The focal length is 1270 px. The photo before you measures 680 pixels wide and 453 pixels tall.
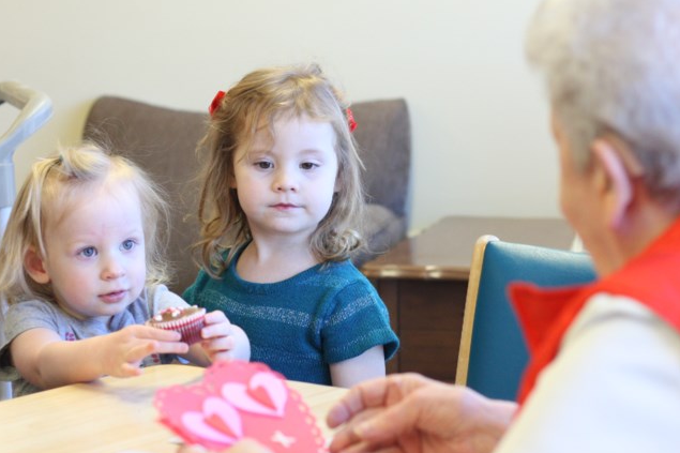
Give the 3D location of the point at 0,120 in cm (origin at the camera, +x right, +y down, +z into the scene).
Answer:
(-129, -40, 480)

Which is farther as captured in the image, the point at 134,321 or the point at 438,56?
the point at 438,56

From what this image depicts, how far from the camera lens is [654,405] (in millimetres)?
842

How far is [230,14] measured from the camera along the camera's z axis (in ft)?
14.7

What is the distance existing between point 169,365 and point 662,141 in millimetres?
1169

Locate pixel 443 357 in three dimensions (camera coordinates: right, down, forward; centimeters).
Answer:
(29, 36, 350)

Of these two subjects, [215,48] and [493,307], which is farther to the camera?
[215,48]

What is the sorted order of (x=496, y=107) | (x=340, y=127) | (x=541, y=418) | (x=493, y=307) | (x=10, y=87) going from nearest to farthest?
(x=541, y=418) < (x=493, y=307) < (x=340, y=127) < (x=10, y=87) < (x=496, y=107)

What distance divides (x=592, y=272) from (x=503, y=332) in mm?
159

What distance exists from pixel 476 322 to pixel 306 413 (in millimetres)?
609

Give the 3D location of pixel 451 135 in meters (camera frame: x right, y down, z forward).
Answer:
(0.37, -0.30, 4.24)

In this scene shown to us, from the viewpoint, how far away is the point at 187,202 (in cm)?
417

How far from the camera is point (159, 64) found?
459cm

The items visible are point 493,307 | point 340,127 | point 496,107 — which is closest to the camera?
point 493,307

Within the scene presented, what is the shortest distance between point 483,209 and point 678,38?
3.40m

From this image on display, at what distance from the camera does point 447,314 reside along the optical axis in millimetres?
3493

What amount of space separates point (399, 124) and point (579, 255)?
7.74 feet

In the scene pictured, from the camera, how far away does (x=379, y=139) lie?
164 inches

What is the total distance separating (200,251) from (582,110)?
5.01 ft

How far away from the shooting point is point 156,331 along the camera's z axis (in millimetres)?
1719

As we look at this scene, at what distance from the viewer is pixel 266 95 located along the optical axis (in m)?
2.22

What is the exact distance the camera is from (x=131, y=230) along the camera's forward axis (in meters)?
1.98

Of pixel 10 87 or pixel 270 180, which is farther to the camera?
pixel 10 87
